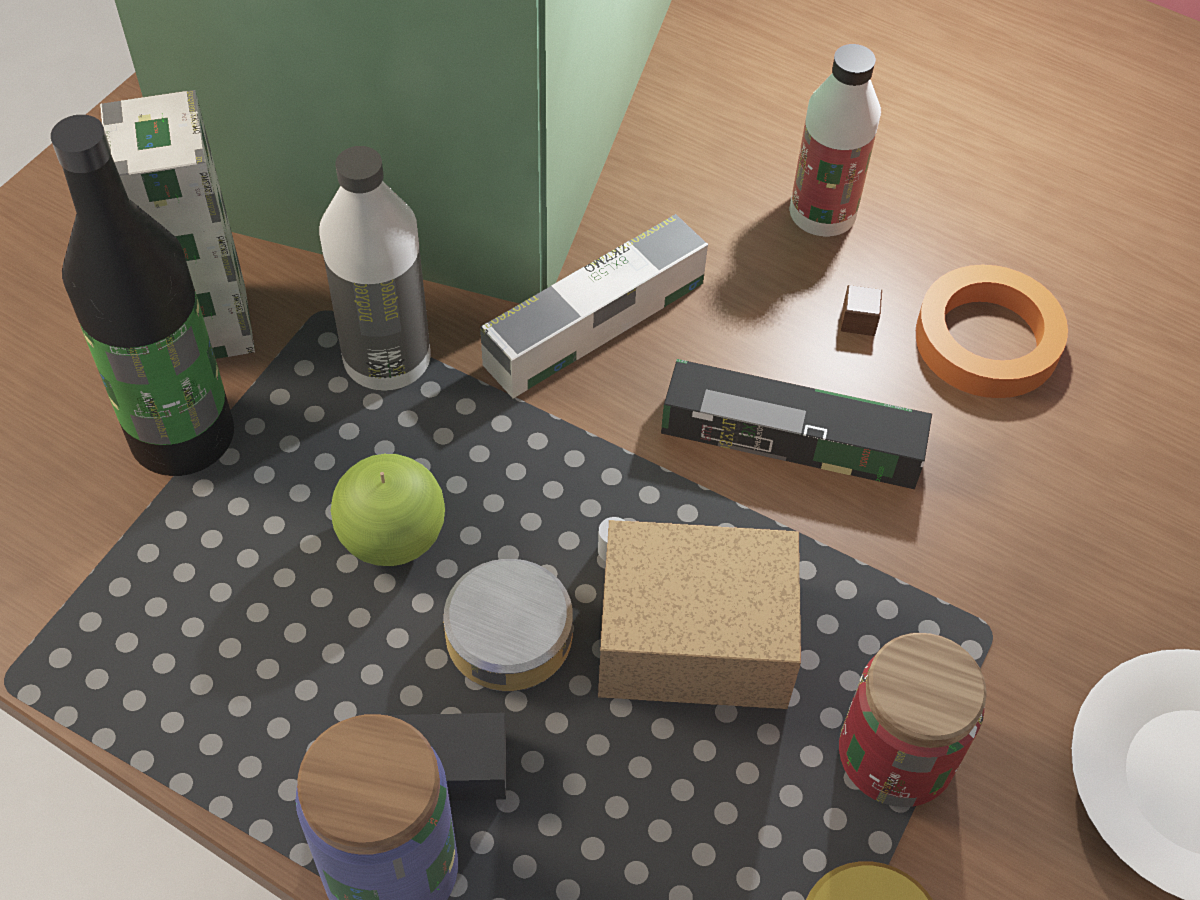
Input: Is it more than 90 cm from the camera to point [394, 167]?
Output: yes
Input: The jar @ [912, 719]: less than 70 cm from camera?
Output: no
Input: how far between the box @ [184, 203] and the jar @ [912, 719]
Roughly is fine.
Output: 57 cm or so.
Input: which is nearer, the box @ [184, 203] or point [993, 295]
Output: Pretty sure it's the box @ [184, 203].
